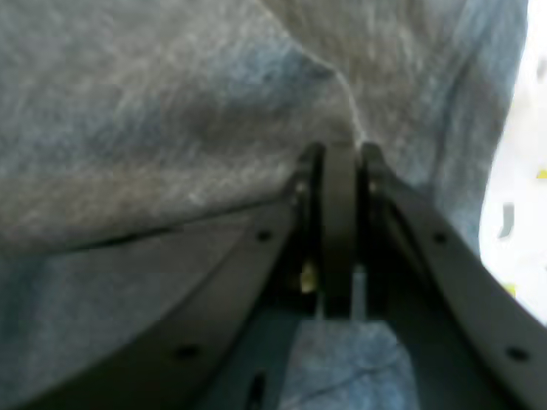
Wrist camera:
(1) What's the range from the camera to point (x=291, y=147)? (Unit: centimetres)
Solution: Approximately 12.9 centimetres
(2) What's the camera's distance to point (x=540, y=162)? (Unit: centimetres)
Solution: Approximately 13.5 centimetres
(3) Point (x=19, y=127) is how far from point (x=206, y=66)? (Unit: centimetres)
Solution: Approximately 6.1 centimetres
